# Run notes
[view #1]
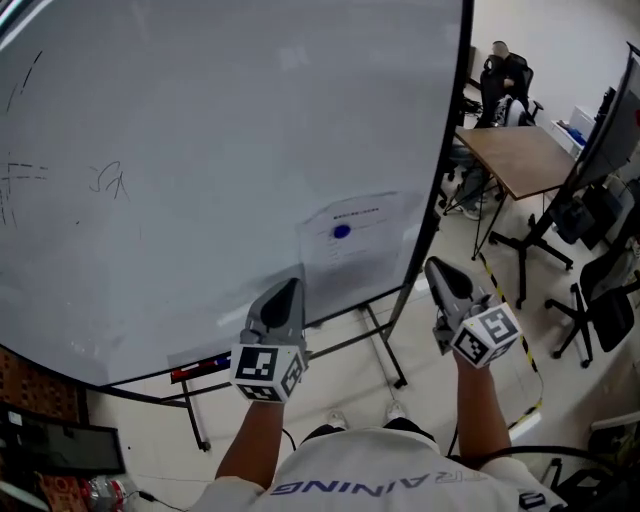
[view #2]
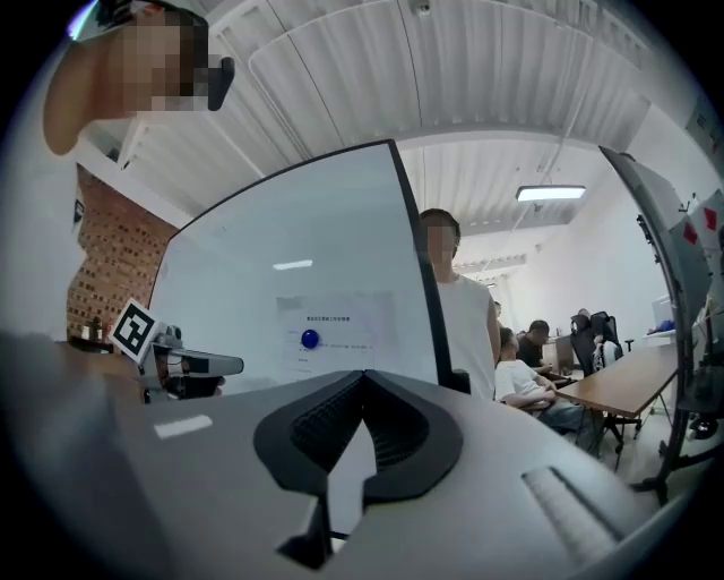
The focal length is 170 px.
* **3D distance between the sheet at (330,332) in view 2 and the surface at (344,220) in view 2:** 21.2cm
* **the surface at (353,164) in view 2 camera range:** 38.0cm
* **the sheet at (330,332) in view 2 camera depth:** 25.0cm
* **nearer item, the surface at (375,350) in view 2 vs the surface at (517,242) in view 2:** the surface at (375,350) in view 2
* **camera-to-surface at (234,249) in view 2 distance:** 37.9cm
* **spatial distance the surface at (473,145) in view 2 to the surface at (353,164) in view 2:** 186.2cm
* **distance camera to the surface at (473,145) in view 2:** 127.4cm
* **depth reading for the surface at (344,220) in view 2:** 32.0cm
